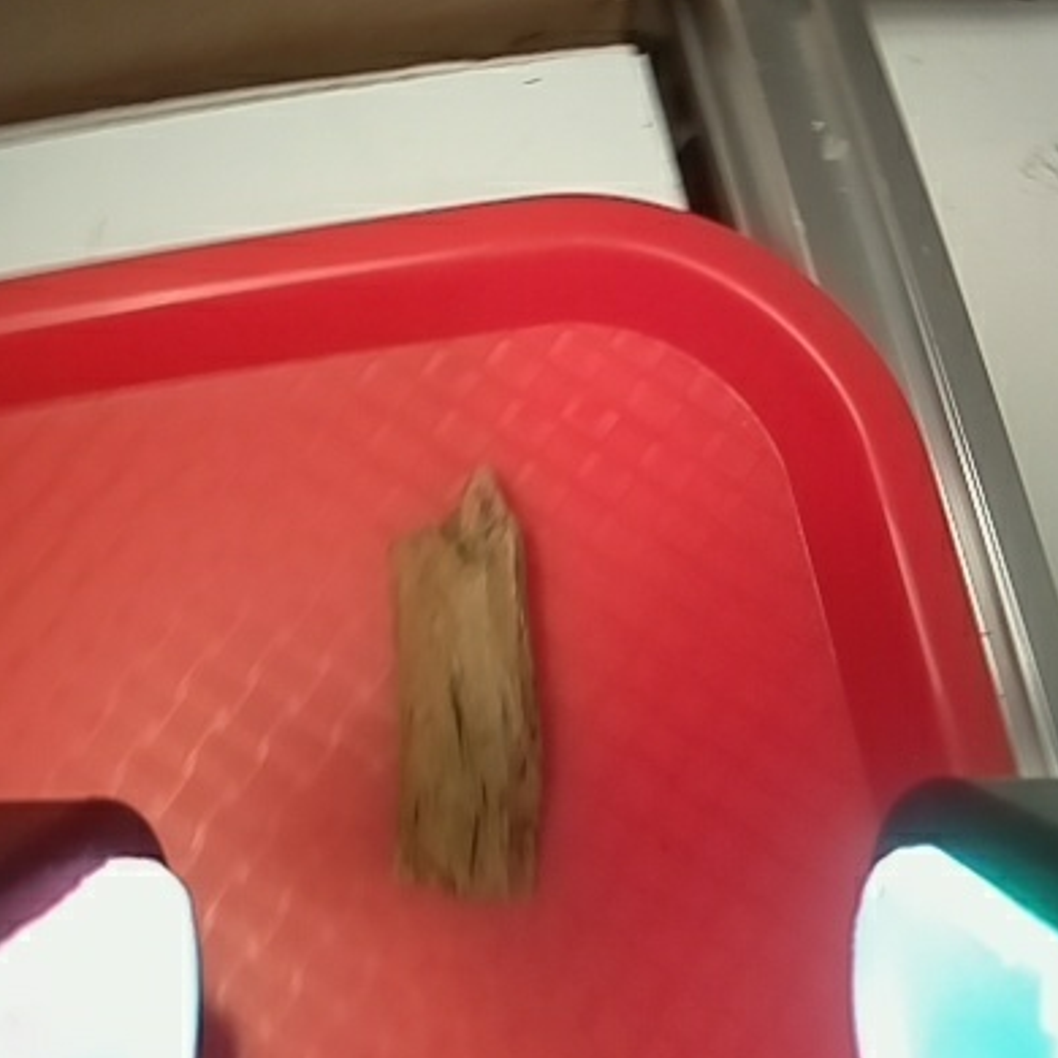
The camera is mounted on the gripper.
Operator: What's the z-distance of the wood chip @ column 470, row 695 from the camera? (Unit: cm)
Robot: 13.4 cm, roughly.
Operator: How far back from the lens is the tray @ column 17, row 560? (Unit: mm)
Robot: About 147 mm.
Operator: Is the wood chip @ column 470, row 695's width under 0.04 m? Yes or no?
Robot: Yes.
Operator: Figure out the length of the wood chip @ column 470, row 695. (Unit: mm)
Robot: Around 62 mm long.
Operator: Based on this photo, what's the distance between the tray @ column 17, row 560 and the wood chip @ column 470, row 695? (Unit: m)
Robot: 0.079 m
